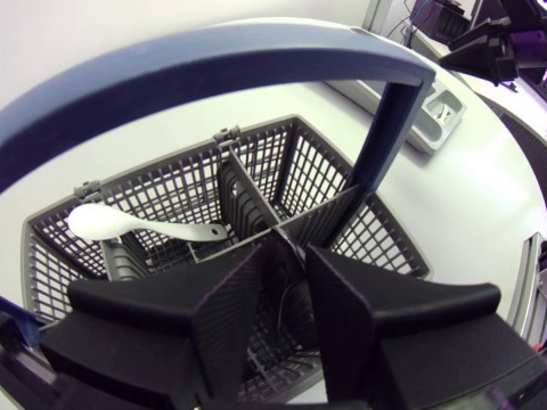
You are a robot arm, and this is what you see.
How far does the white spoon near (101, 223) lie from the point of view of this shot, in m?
0.130
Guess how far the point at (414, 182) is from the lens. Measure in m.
0.328
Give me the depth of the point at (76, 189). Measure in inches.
5.0
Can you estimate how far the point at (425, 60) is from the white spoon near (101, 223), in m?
0.932
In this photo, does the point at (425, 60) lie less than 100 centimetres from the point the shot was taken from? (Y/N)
Y
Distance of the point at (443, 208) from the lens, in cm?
30.8
